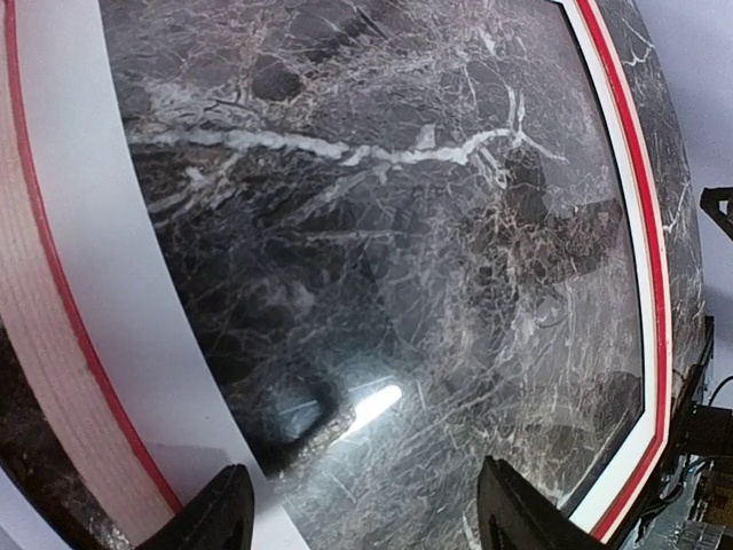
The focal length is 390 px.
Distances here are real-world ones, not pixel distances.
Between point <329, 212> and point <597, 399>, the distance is 21 cm.
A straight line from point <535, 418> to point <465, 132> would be 14 cm long.
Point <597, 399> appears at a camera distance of 21 cm.
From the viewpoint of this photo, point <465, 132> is 15 cm away.
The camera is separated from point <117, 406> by 9 cm.
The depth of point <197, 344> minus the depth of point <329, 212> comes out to -2 cm.
